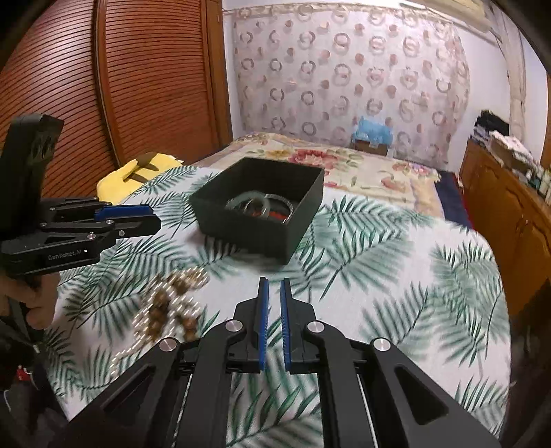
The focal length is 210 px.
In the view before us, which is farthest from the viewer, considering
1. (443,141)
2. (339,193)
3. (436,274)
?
(443,141)

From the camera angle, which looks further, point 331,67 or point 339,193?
point 331,67

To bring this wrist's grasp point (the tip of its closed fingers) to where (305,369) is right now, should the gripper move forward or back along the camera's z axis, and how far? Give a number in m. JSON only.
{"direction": "back", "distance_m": 0.063}

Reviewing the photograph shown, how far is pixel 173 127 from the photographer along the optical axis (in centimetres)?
95.0

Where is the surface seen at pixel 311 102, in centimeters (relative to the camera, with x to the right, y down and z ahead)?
(35.5, -125.2, 174.7)

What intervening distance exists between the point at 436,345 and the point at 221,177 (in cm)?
32.3

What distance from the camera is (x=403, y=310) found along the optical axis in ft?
0.55

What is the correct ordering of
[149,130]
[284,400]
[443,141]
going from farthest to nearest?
[443,141], [149,130], [284,400]

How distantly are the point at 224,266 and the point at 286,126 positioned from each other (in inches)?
83.56

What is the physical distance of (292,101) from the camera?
5.908 feet

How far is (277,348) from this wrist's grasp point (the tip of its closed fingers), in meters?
0.07

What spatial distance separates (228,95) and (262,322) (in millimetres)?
2416

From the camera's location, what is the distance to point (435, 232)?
0.24m

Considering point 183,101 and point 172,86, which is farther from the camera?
point 183,101

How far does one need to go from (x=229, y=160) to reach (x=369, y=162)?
2.624 ft

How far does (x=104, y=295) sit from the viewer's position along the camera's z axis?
19.5 cm

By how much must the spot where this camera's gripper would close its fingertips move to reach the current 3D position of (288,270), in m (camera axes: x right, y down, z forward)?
(0.013, 0.003, 0.090)

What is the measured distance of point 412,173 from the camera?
1.00m

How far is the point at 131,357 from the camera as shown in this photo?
0.14 meters

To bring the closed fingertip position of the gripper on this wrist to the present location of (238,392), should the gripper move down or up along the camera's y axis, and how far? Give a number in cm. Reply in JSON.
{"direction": "down", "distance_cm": 8.8}

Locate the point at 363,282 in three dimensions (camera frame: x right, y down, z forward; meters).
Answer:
(0.091, 0.051, 0.199)

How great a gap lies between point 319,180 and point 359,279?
0.13 m

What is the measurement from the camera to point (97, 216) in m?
0.14

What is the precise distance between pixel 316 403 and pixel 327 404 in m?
0.11

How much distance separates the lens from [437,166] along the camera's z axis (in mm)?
1515

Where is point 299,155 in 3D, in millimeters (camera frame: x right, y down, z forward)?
(148, -452, 1183)

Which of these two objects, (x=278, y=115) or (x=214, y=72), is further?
(x=278, y=115)
